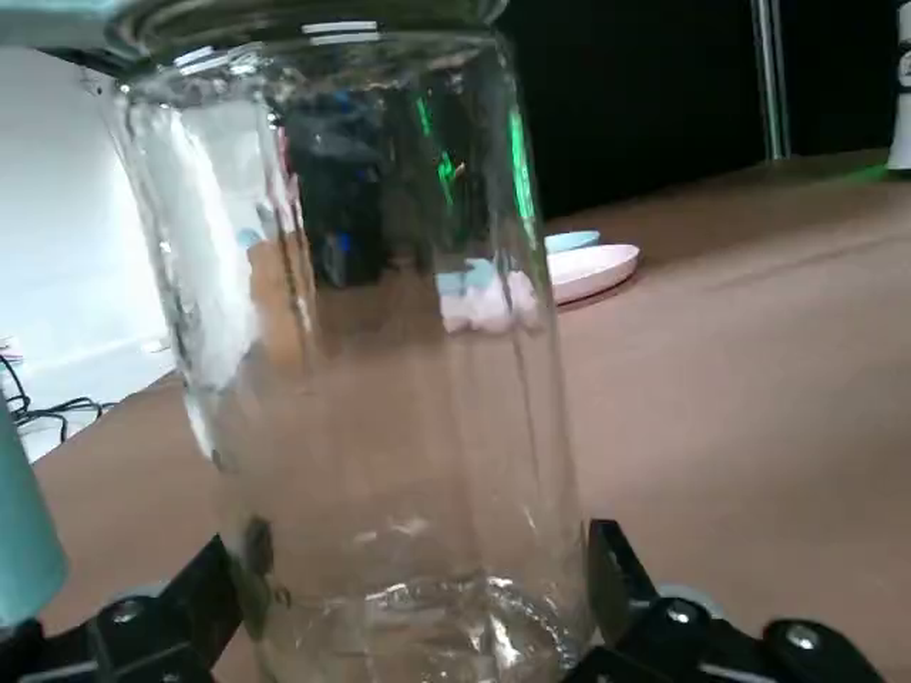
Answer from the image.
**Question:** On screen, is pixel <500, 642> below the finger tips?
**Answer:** Yes.

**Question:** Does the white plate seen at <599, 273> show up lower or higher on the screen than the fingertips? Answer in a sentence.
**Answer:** The white plate seen at <599, 273> is higher in the photo.

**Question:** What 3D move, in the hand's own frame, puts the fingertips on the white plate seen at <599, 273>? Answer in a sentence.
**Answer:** Move the gripper 13.2cm to the right, 7.5cm up and 36.4cm forward.

